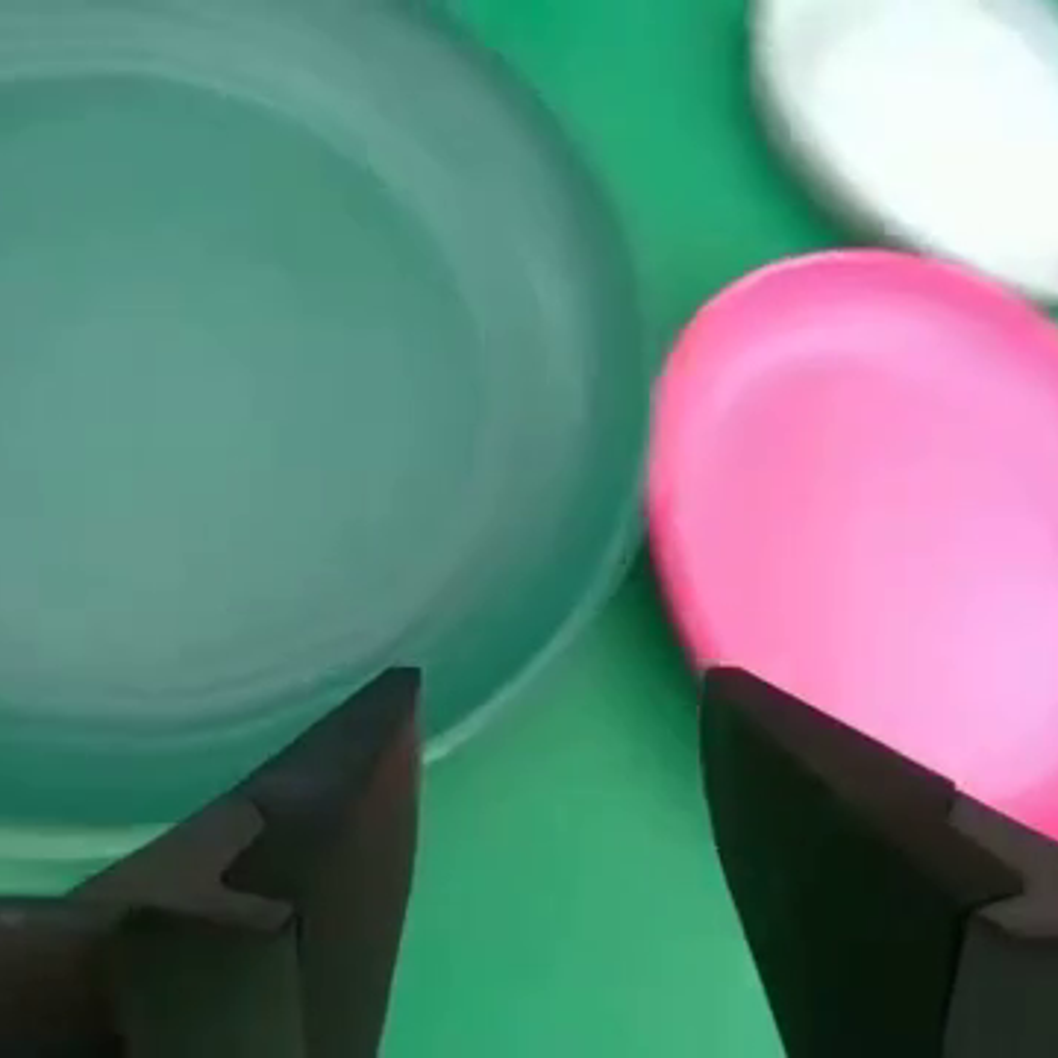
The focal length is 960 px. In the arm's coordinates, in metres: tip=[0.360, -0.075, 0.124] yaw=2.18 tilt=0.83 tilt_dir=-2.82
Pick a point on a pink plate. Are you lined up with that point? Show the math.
Pink plate: pixel (936, 545)
Spot straight below the gripper: (355, 840)
Error right in the image ≈ 0.185 m
Error up in the image ≈ 0.099 m
Image right, in the arm's axes = (cos(yaw), sin(yaw)) = (cos(2.18), sin(2.18)) = (-0.572, 0.820)
Image up, in the arm's axes = (-sin(yaw), cos(yaw)) = (-0.820, -0.572)
Move = error right × image right + error up × image up = 0.185 × (-0.572, 0.820) + 0.099 × (-0.820, -0.572) = (-0.187, 0.095) m
Target = tip + move = (0.360, -0.075) + (-0.187, 0.095) = (0.173, 0.020) m
Length of the move = √((-0.187)² + 0.095²) = 0.210 m
Lined up (within 0.02 m)? 0.210 ≥ 0.02, so no
